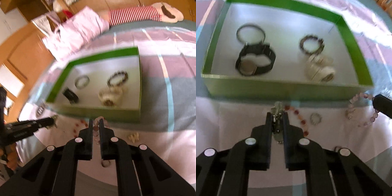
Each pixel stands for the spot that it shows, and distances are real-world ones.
The point at <356, 110> and the point at <262, 103> sit about 20.9 centimeters from each other.
Looking at the point at <331, 5> and the point at <297, 115>, what sits nearer the lens is the point at <297, 115>.
The distance from the camera to the point at <351, 102> is 28.1 centimeters.
The range from the camera to the point at <361, 53> is 24.6 centimeters.
Depth comparison of the point at <262, 103> and the point at <356, 110>: the farther is the point at <356, 110>.
In this image, the depth of the point at <292, 94> is roughly 19.7 centimeters.
The straight-line distance between the point at <297, 115> and the point at <351, 102> is 13.7 centimeters.
